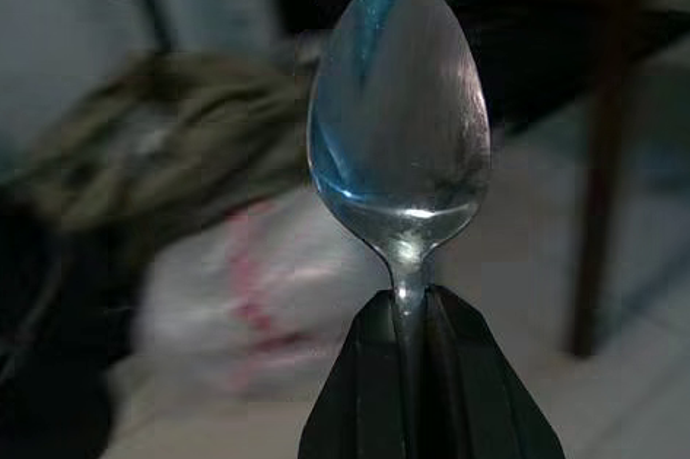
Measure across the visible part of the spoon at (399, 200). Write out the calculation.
Physical span ≈ 3.4 cm
Opposite edges: (335, 215), (486, 182)
Span in pixels = √((486 - 335)² + (215 - 182)²) = 155 px
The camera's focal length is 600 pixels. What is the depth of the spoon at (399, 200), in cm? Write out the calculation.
Distance from the camera = focal length · physical span / span in pixels = 600 · 3.4 / 155 = 13.2 cm
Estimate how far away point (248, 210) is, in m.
1.077
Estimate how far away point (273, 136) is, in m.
1.096
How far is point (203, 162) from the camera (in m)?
1.044
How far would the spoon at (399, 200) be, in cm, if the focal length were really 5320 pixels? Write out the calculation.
Distance from the camera = focal length · physical span / span in pixels = 5320 · 3.4 / 155 = 116.7 cm
